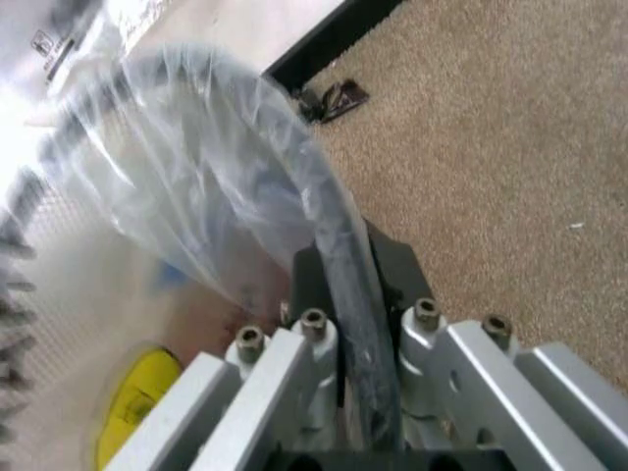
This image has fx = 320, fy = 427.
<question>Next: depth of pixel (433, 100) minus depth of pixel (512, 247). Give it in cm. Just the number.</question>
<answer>7.7</answer>
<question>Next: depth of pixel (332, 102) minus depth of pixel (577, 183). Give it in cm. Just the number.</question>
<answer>16.2</answer>
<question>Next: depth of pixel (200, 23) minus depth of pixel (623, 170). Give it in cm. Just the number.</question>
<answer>11.3</answer>
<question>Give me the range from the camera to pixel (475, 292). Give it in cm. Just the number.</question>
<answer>30.3</answer>
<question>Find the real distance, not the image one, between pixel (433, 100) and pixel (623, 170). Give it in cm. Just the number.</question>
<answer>17.8</answer>
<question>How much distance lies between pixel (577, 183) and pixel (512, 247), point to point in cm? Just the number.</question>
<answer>6.7</answer>
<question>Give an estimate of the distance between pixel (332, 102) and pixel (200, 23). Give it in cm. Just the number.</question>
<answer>18.1</answer>
